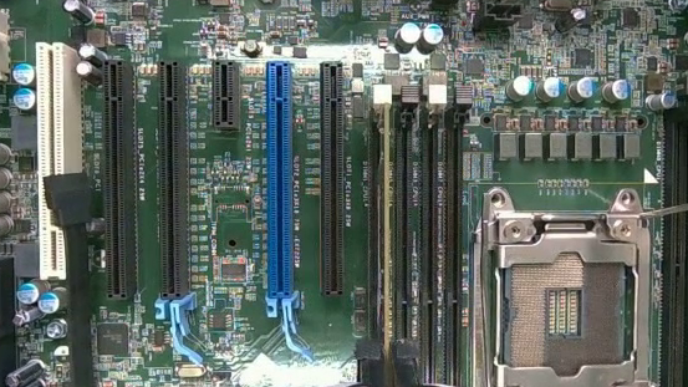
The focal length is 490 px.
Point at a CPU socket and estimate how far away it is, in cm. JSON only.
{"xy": [562, 278], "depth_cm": 20.1}
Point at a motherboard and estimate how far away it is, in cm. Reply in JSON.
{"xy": [332, 156], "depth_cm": 19.4}
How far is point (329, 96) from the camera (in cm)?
19.0
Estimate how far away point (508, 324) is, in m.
0.20
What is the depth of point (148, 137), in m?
0.19
